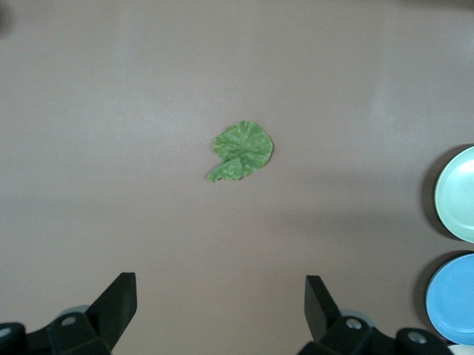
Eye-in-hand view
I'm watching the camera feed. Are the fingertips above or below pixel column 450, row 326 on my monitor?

above

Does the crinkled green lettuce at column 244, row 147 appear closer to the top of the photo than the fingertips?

yes

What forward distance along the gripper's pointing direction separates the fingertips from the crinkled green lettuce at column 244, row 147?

42.5 cm

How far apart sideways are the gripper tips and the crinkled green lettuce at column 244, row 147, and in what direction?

right 2.0 cm

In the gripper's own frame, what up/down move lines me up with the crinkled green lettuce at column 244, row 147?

up 9.2 cm

